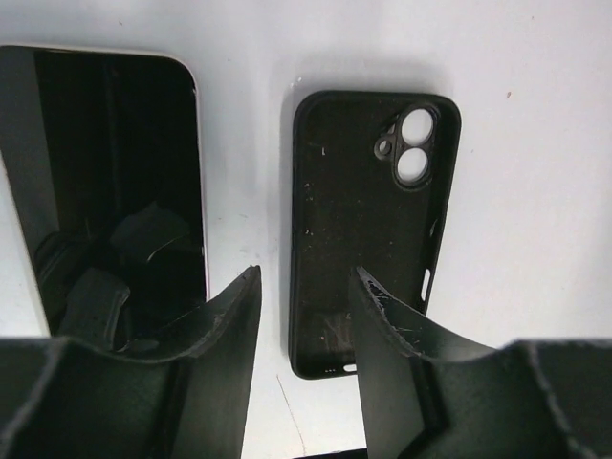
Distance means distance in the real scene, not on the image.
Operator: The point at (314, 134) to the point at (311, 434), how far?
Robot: 189 millimeters.
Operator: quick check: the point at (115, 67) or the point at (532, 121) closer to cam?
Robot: The point at (115, 67).
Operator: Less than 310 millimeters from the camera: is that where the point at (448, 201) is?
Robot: Yep.
